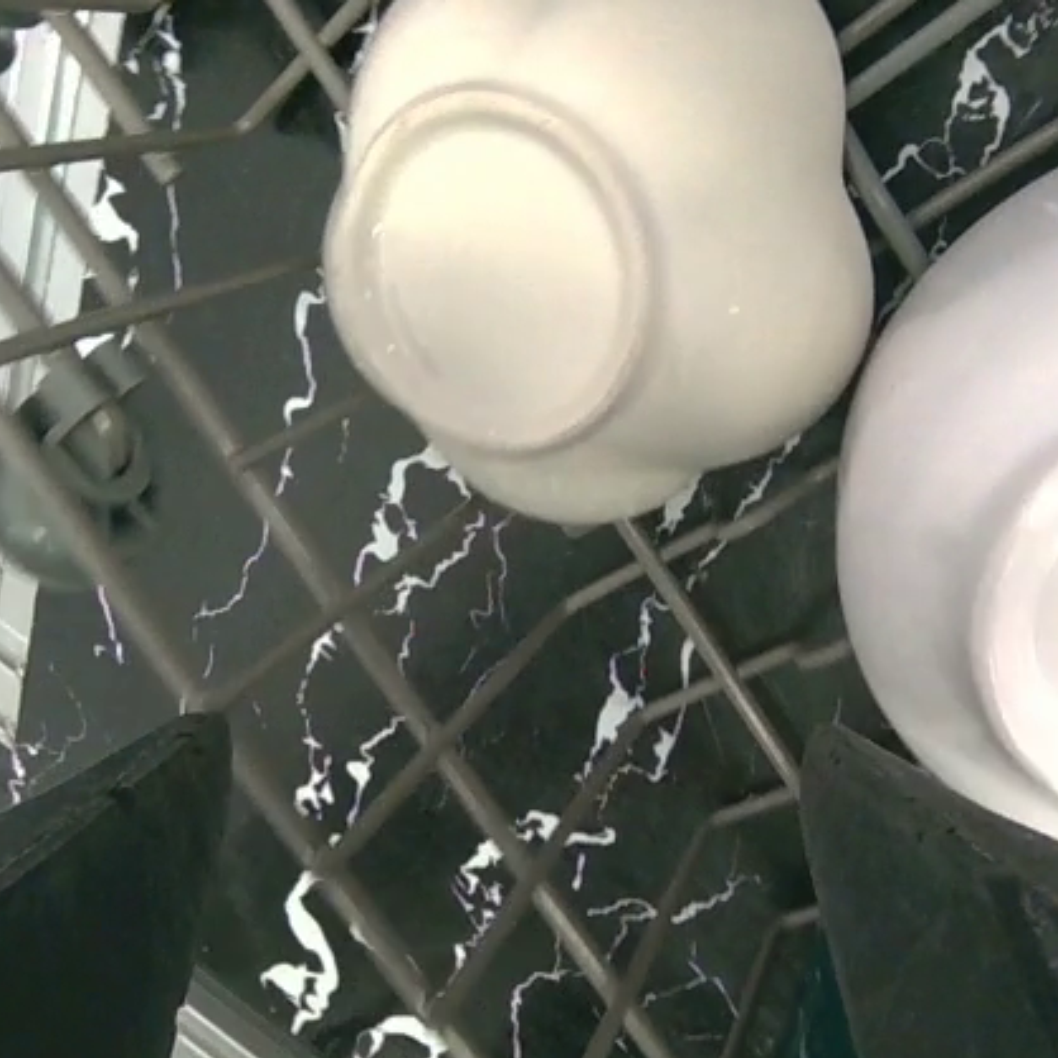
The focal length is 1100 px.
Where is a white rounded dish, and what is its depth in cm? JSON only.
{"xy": [603, 277], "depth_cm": 15.2}
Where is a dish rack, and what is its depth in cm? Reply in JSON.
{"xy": [892, 234], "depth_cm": 17.6}
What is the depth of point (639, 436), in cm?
16.8
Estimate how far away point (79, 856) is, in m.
0.102
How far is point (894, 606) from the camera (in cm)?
14.8
